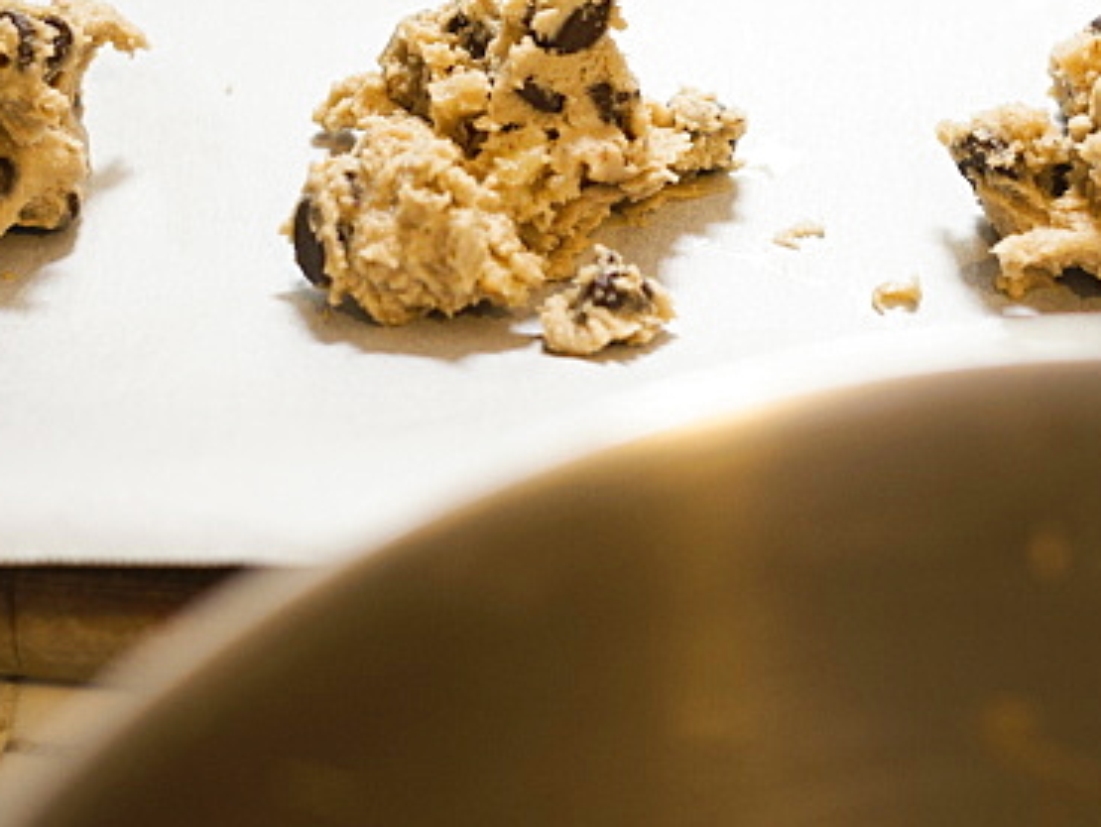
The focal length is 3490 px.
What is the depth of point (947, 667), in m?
0.363
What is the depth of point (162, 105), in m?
0.509
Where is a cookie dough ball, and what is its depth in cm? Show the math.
Position in the image: (495, 147)
Edge pixels: (305, 266), (626, 63)
Span in the image = sqrt((626 - 305)**2 + (266 - 63)**2) = 380 px
Actual span ~ 5.3 cm
Depth = focal length * actual span / span in the image = 3490 * 5.3 / 380 = 48.7 cm
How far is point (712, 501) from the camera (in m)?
0.351
